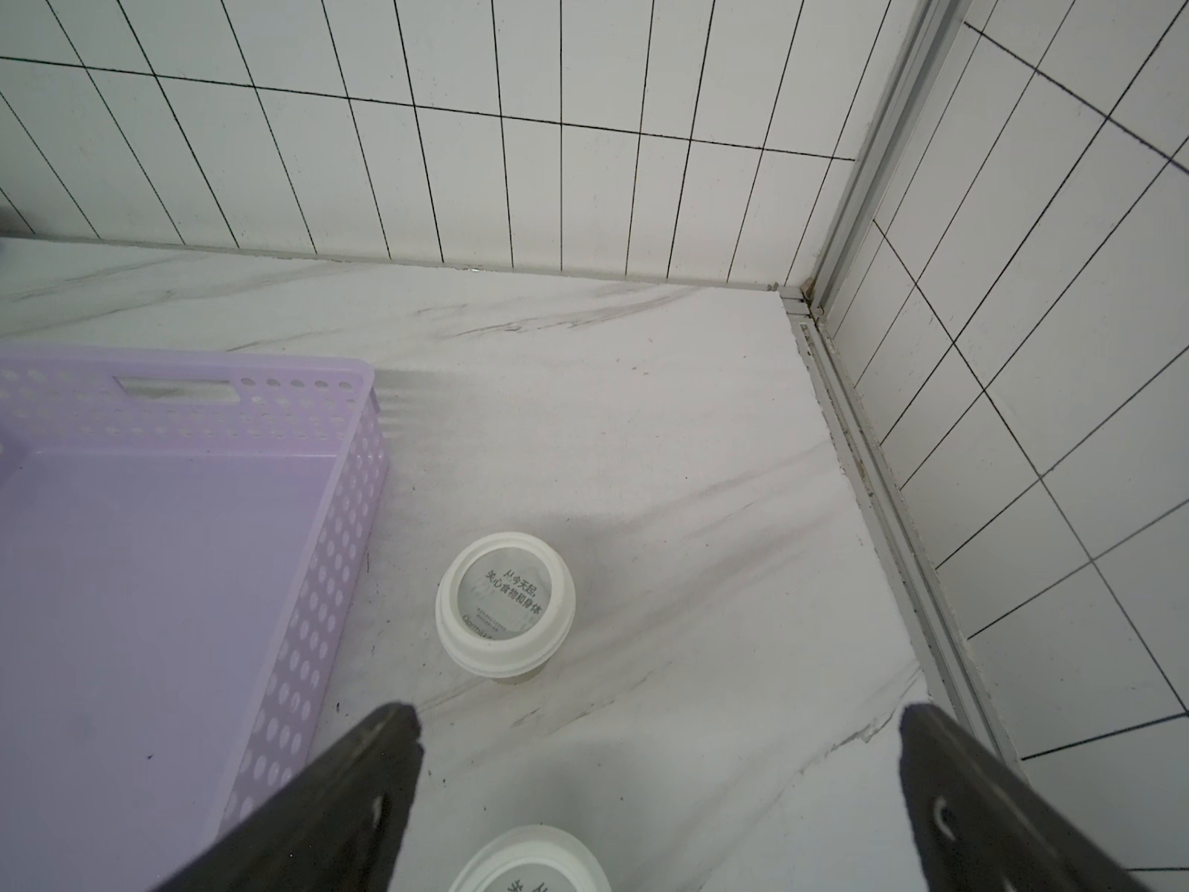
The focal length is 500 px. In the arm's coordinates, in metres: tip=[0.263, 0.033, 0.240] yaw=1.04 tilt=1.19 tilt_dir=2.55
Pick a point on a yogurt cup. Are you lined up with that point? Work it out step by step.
Yogurt cup: at (507, 583)
Going straight down, the gripper lands at: (599, 852)
Gap right in the picture ≈ -0.063 m
Gap up in the picture ≈ 0.104 m
Picture right, in the arm's axes = (cos(yaw), sin(yaw)) = (cos(1.04), sin(1.04)) = (0.506, 0.862)
Picture up, in the arm's axes = (-sin(yaw), cos(yaw)) = (-0.862, 0.506)
Move = gap right · picture right + gap up · picture up = -0.063 · (0.506, 0.862) + 0.104 · (-0.862, 0.506) = (-0.122, -0.002) m
Target = tip + move = (0.263, 0.033) + (-0.122, -0.002) = (0.141, 0.031) m
Distance to move = √((-0.122)² + (-0.002)²) = 0.122 m
Lined up (within 0.02 m)? 0.122 ≥ 0.02, so no
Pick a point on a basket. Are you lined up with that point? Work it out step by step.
Basket: at (175, 481)
Going straight down, the gripper lands at: (599, 852)
Gap right in the picture ≈ -0.314 m
Gap up in the picture ≈ 0.187 m
Picture right, in the arm's axes = (cos(yaw), sin(yaw)) = (cos(1.04), sin(1.04)) = (0.506, 0.862)
Picture up, in the arm's axes = (-sin(yaw), cos(yaw)) = (-0.862, 0.506)
Move = gap right · picture right + gap up · picture up = -0.314 · (0.506, 0.862) + 0.187 · (-0.862, 0.506) = (-0.320, -0.176) m
Target = tip + move = (0.263, 0.033) + (-0.320, -0.176) = (-0.057, -0.143) m
Distance to move = √((-0.320)² + (-0.176)²) = 0.365 m
Lined up (within 0.02 m)? 0.365 ≥ 0.02, so no
